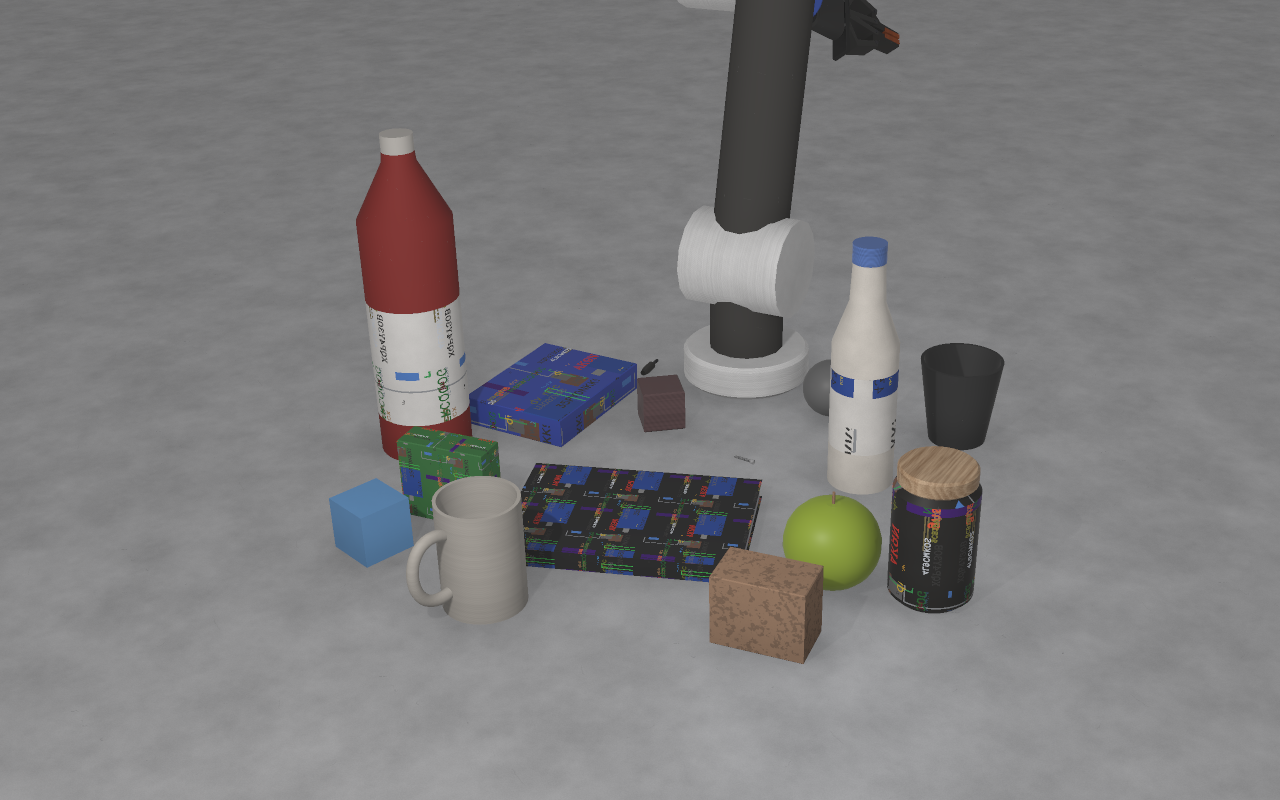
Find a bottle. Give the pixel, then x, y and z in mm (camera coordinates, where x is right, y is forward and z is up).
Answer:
(412,298), at (-206, 1340, 92)

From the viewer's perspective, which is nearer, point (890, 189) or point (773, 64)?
point (773, 64)

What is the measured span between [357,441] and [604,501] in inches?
11.59

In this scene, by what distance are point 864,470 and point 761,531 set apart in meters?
0.116

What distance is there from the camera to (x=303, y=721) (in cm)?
107.3

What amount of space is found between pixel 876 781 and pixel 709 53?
2.061m

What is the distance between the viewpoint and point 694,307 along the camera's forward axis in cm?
173.6

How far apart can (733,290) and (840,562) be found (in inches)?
15.83

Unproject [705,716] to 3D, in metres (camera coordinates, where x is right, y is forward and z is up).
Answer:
(0.047, 1.066, -0.228)

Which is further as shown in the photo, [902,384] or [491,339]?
[491,339]

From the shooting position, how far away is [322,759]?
1036 mm

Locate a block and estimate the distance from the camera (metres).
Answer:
(661,403), 1.447 metres

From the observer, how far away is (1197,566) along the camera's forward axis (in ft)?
4.009

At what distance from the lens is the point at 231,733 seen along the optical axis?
1.064 meters

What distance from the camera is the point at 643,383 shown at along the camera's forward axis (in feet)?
4.802

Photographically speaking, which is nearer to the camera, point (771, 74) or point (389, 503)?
point (389, 503)

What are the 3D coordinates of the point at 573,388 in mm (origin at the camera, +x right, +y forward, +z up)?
(-67, 1485, 12)

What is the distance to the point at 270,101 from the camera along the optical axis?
2.614 metres

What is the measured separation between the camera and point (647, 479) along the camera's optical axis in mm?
1339
